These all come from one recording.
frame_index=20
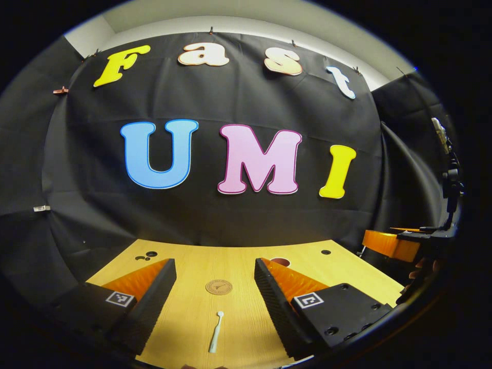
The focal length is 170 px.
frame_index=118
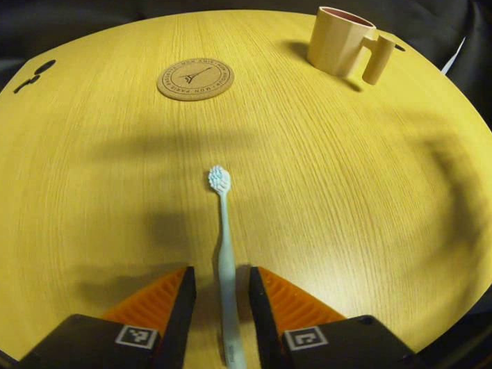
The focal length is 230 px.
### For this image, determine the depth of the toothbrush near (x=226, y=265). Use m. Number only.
0.140

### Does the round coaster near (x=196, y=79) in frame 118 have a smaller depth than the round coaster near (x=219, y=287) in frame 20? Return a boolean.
true

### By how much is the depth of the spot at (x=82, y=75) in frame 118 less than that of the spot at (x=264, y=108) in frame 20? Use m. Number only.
0.396

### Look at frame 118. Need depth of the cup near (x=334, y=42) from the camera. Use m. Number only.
0.203

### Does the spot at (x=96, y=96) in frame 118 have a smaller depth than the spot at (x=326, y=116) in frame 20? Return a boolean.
true

